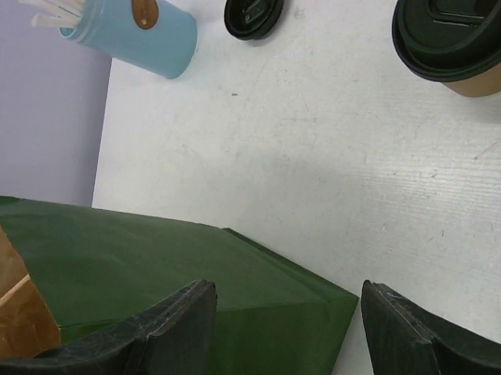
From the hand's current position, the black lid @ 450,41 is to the right.
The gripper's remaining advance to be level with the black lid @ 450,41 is 14.5 centimetres.
